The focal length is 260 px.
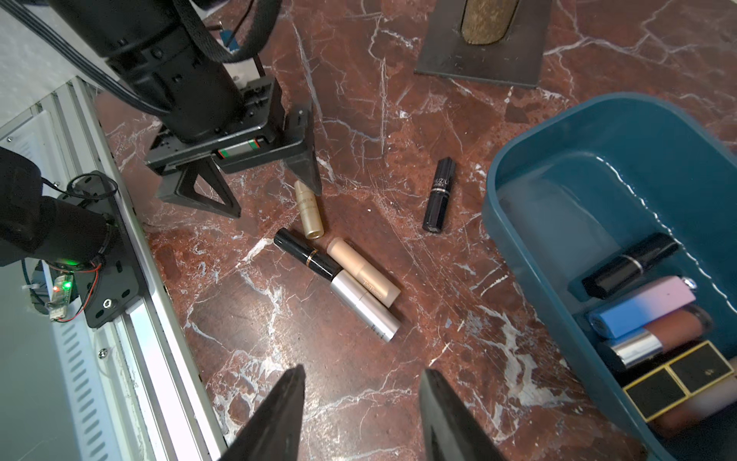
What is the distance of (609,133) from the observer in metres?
0.24

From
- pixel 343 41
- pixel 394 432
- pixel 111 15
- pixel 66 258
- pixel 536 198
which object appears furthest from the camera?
pixel 343 41

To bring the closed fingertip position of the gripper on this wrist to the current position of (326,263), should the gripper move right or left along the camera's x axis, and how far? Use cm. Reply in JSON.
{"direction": "left", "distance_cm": 3.5}

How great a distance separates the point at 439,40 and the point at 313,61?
17.4 cm

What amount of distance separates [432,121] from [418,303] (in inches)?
7.89

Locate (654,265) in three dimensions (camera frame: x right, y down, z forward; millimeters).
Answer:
(251, 26, 220)

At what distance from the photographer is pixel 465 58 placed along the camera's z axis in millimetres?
326

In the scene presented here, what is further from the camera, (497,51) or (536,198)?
(497,51)

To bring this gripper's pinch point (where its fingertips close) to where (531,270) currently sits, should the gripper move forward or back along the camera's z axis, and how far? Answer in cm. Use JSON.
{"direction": "forward", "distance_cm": 9.4}

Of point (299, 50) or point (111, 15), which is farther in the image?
point (299, 50)

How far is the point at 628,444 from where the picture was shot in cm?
20.3

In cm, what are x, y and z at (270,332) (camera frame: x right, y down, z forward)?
(-9.3, 9.8, 27.0)

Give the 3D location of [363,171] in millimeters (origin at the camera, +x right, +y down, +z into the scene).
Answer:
(5, -66, 308)

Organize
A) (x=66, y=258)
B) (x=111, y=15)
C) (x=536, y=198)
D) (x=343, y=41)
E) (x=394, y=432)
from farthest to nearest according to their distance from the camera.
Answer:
(x=343, y=41)
(x=66, y=258)
(x=536, y=198)
(x=394, y=432)
(x=111, y=15)

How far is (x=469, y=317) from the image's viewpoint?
9.67 inches

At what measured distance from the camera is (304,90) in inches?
14.10

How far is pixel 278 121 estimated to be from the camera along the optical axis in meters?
0.20

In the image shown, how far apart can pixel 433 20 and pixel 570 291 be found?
352 millimetres

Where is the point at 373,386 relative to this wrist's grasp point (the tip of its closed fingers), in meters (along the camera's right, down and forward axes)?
(0.012, 0.083, 0.146)

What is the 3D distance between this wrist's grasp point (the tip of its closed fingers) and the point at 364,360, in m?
0.17

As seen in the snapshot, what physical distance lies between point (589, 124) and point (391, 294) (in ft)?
0.77

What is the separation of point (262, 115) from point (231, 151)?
0.109 ft

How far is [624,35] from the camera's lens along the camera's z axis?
30.5cm

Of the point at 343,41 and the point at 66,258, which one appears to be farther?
the point at 343,41

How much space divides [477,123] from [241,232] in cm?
30.2

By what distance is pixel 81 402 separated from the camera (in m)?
0.28

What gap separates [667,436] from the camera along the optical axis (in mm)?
190
